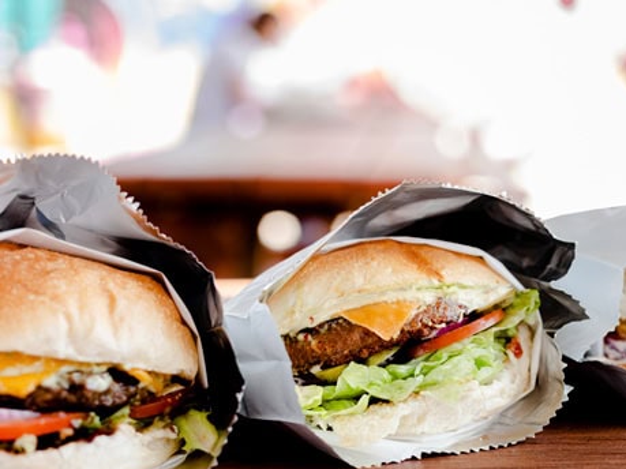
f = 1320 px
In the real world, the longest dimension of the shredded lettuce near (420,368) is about 4.2 inches.
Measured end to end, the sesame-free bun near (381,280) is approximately 4.0 inches.
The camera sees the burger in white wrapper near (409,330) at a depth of 21.9 inches.
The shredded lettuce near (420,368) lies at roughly 21.9 inches from the camera.
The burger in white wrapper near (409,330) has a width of 5.5 inches.
